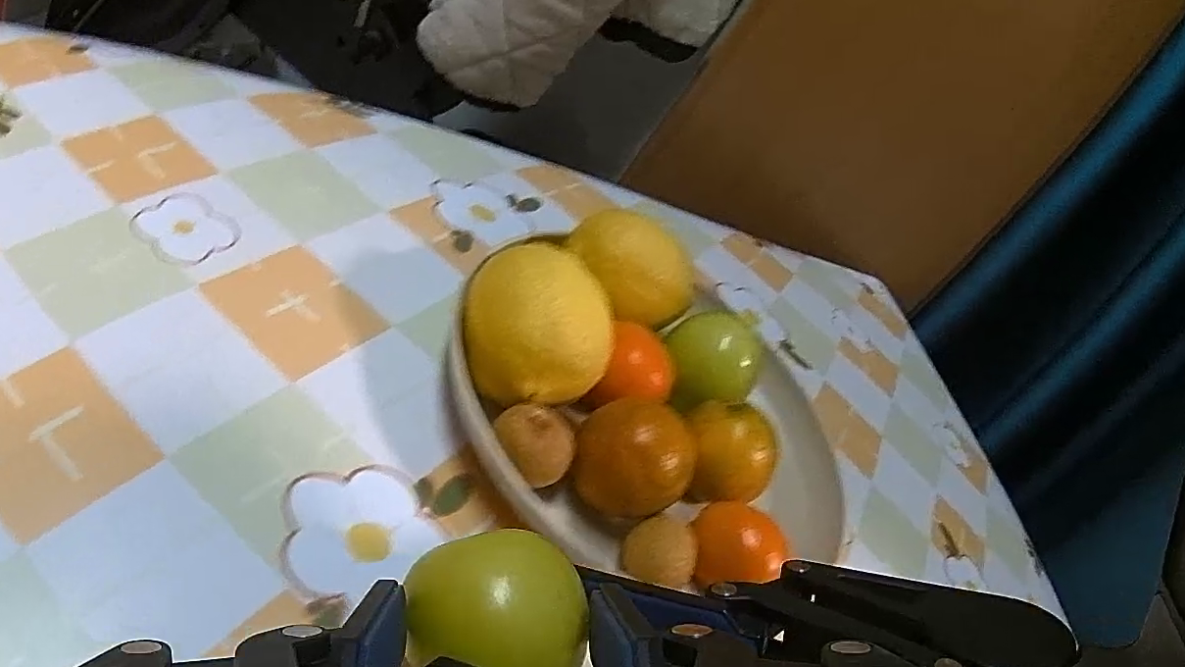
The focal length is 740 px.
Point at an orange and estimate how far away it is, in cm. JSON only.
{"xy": [634, 464], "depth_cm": 24.9}
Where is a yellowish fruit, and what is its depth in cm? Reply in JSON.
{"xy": [536, 313], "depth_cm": 24.8}
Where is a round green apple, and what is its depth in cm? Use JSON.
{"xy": [498, 601], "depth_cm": 16.0}
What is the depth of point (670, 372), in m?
0.293
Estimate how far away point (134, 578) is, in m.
0.184
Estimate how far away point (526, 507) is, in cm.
23.3
